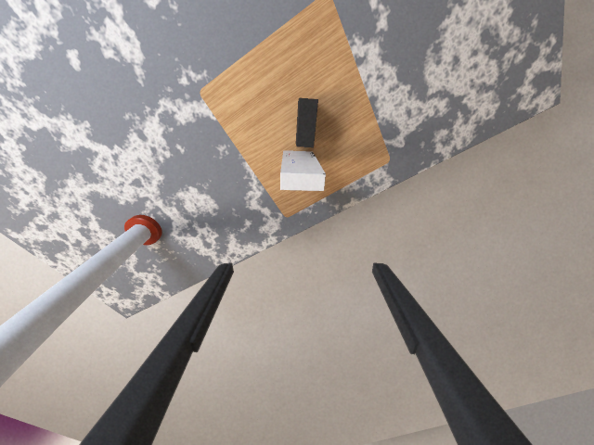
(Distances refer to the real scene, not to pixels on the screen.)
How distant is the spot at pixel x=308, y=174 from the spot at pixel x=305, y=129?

approximately 6.3 in

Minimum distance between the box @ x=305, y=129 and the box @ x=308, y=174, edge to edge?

approximately 0.7 in

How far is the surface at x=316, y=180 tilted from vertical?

approximately 90°

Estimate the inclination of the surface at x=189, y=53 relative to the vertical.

approximately 90°

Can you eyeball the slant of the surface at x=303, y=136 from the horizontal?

approximately 0°

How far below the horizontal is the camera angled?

approximately 62°

